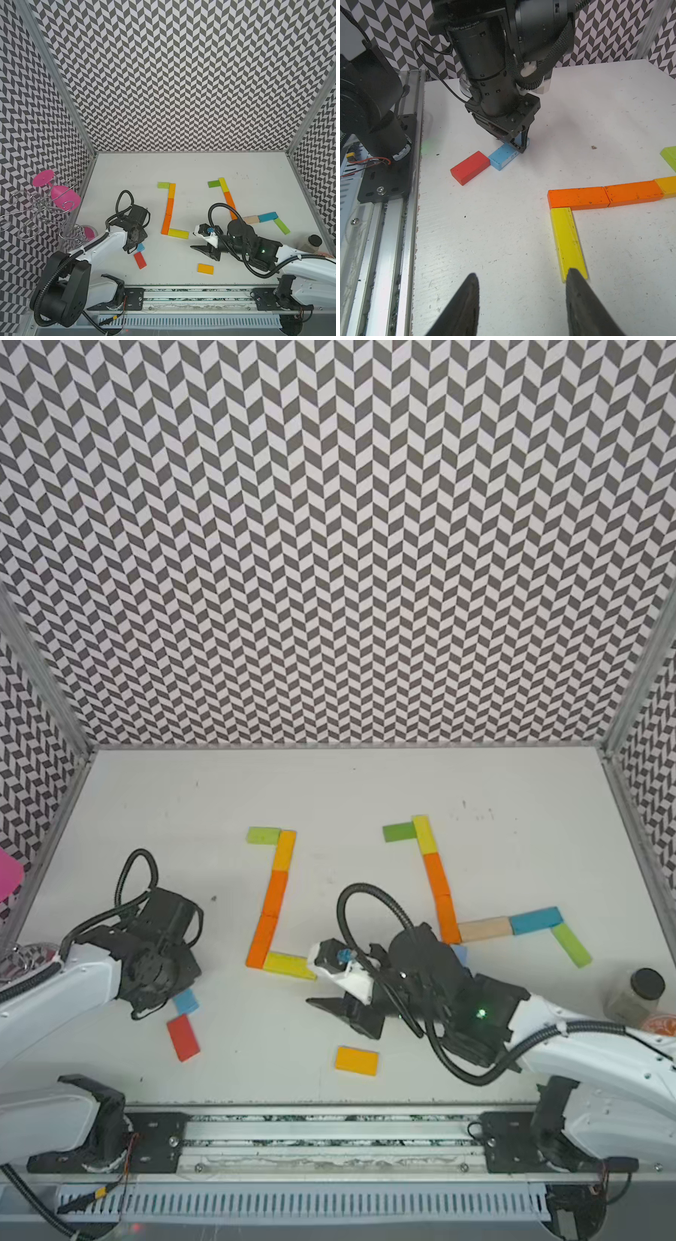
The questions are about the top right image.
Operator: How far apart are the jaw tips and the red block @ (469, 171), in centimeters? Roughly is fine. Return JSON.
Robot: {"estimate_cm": 23}
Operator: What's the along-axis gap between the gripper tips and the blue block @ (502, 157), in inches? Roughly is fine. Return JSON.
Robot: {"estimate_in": 10}
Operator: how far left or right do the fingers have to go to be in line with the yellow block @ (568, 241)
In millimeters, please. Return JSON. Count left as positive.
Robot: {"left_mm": -72}
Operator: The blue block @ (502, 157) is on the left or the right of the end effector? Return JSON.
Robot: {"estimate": "left"}
